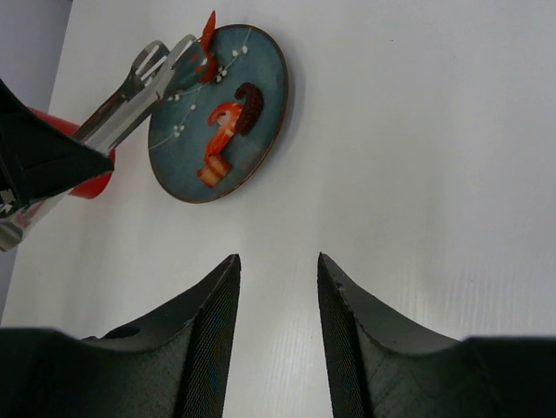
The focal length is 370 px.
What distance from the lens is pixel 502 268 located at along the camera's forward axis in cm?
25.5

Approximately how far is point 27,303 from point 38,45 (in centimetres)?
51.0

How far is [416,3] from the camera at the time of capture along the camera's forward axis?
1.072 feet

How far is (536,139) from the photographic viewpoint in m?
0.257

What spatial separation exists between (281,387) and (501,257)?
0.219 meters

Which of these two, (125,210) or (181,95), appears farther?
(125,210)

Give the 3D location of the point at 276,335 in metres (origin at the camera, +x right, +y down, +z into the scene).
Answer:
(-0.001, 0.121, 0.347)

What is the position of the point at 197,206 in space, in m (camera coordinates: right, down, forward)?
(-0.095, -0.003, 0.435)

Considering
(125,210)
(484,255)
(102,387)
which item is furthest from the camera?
(125,210)

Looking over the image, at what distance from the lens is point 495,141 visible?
271mm

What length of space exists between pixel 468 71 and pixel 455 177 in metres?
0.089

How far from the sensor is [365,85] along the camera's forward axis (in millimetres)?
340

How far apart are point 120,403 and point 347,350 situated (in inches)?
1.88

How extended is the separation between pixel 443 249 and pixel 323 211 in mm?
111

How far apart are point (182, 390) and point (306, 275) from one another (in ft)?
0.924

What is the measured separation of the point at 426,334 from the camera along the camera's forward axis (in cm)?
7.4

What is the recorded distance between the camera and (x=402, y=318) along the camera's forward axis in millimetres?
84

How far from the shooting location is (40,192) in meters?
0.271

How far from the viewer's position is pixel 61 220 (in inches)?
23.72

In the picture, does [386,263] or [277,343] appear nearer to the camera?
[386,263]

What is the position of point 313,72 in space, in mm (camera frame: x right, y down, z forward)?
(37, -141, 376)

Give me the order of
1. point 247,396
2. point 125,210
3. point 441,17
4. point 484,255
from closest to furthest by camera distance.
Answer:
point 484,255
point 441,17
point 247,396
point 125,210

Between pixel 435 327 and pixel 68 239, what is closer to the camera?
pixel 435 327
